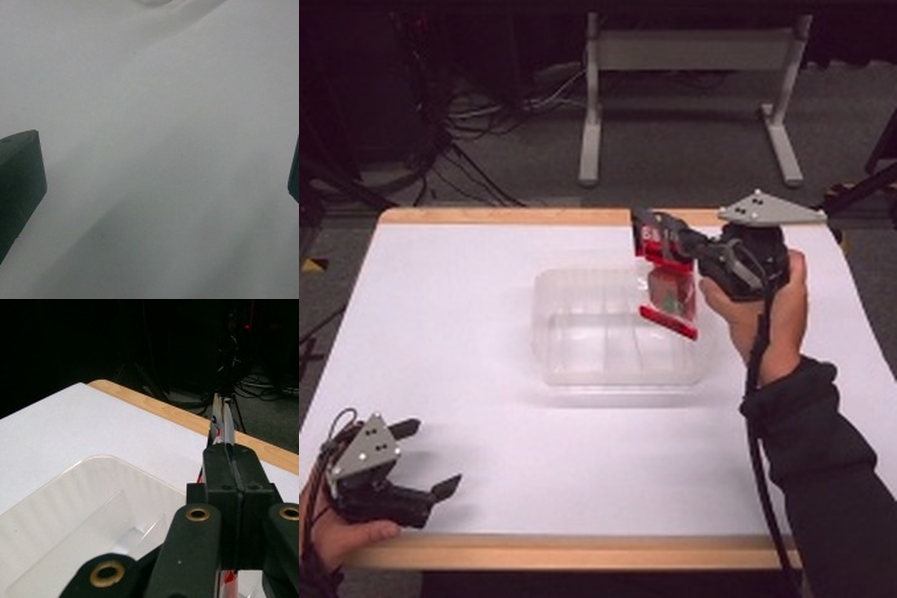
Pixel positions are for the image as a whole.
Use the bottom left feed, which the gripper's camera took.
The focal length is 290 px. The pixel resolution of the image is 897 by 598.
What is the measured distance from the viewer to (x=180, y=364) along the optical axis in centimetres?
172.7

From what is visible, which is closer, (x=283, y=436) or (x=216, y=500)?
(x=216, y=500)

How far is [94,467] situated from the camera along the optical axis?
0.304 meters

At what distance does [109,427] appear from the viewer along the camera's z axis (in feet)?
1.613

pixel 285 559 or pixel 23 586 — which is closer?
pixel 285 559

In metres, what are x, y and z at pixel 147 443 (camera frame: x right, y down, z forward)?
(-0.001, -0.007, 0.454)

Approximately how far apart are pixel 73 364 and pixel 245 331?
1.182 m

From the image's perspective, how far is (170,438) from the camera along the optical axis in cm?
45.7

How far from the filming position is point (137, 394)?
593 millimetres

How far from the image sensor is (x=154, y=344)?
156.2 cm

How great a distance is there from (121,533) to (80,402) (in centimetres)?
30.3

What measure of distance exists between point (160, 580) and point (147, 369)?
5.258 ft

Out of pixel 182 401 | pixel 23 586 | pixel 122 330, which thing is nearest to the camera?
pixel 23 586

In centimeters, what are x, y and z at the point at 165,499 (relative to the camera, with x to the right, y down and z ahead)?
(1.6, 4.8, 27.3)

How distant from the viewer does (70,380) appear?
4.162 feet

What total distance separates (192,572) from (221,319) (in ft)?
5.451

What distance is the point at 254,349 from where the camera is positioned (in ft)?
6.286
